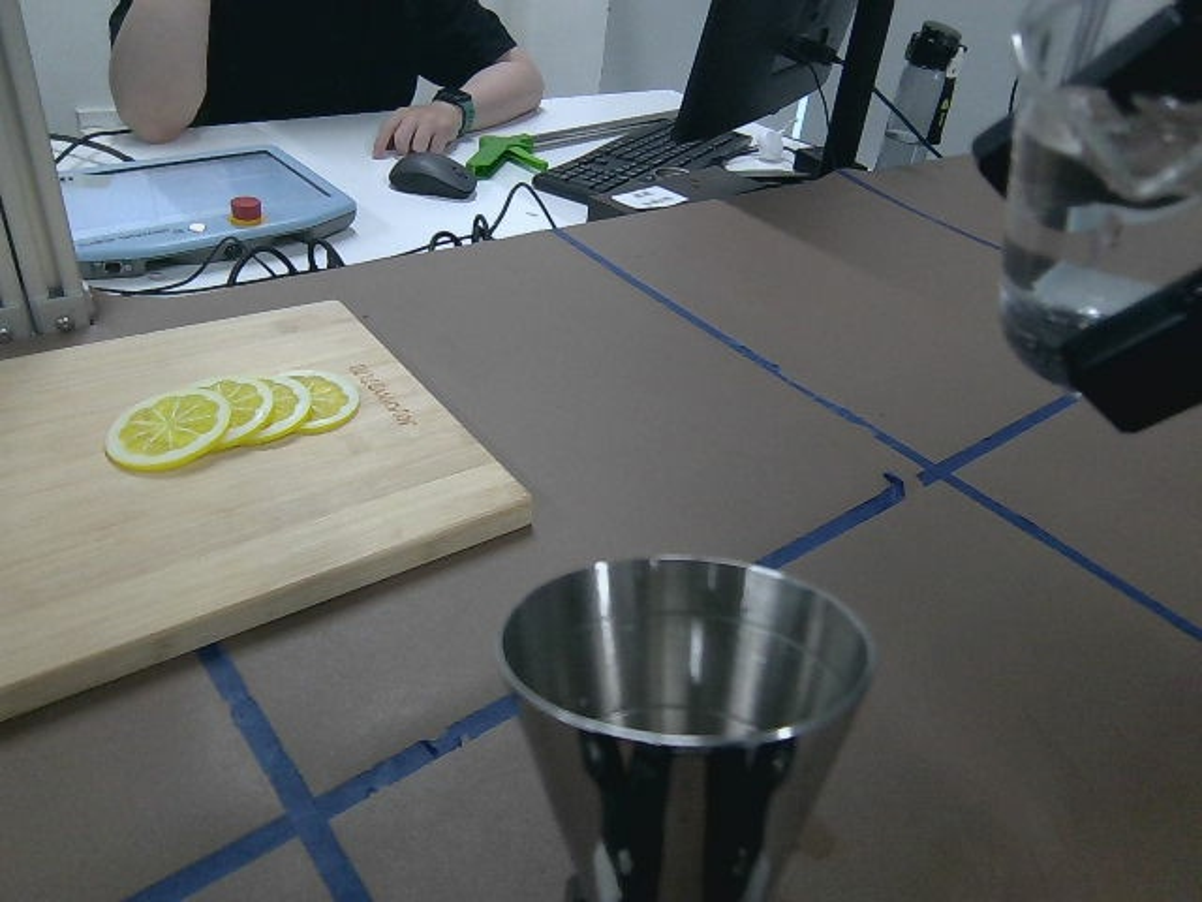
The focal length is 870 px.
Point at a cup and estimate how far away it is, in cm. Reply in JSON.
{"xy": [690, 690], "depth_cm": 14.6}
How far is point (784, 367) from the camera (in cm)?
61.3
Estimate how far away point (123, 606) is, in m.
0.35
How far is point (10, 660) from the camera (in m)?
0.32
